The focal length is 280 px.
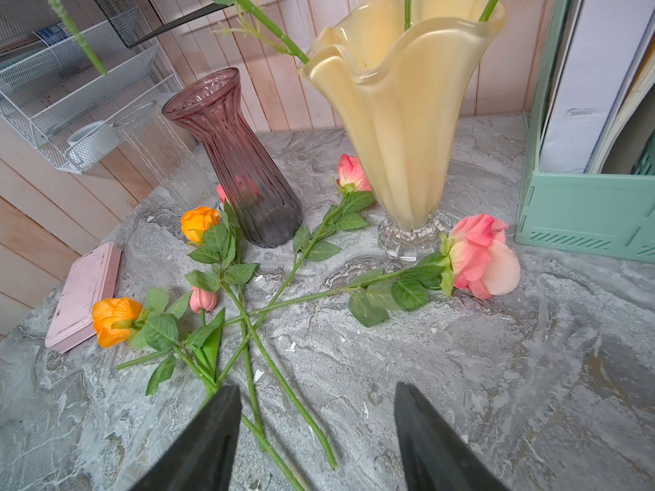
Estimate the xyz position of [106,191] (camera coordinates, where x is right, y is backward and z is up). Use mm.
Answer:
(-578, -699, 132)

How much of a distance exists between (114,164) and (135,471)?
695mm

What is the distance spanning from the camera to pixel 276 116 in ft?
2.361

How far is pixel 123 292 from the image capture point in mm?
488

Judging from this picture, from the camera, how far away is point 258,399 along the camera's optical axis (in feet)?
0.973

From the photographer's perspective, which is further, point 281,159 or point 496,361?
point 281,159

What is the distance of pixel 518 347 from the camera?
0.256 m

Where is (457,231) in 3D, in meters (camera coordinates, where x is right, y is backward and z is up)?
(0.134, -0.287, 0.013)

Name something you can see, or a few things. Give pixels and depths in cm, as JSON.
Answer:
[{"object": "counter", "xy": [537, 361], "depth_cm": 24.6}]

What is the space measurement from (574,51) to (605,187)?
0.343ft

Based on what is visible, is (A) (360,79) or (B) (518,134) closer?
(A) (360,79)

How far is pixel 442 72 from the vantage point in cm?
18.1

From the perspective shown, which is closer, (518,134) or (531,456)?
(531,456)

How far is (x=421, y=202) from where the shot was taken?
28.5cm

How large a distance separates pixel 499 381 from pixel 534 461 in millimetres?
52

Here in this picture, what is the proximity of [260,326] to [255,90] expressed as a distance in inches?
23.06

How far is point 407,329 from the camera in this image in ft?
0.972

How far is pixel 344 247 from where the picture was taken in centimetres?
39.4
